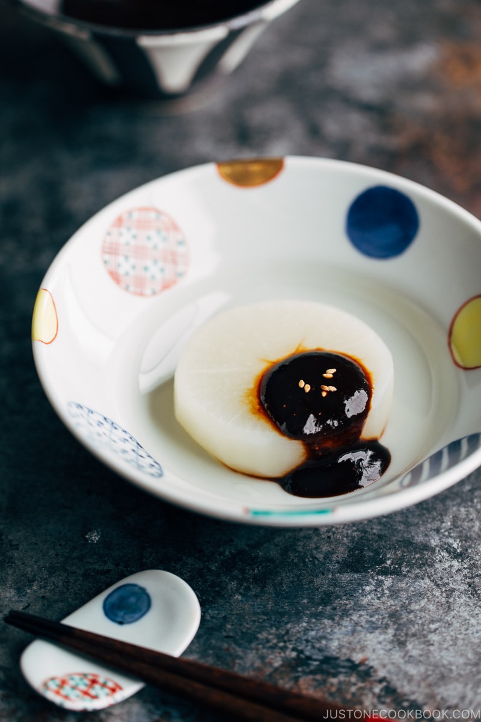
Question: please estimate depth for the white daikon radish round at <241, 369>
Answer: 35.0 cm

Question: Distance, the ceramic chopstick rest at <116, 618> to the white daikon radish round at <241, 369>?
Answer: 9.2 cm

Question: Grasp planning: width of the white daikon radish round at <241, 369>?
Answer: 7.4 cm

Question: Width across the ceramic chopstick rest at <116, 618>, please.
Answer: 3.0 cm

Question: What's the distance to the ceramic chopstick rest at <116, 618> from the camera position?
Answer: 31.4 cm

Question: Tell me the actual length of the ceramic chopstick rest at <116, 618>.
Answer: 5.5 cm

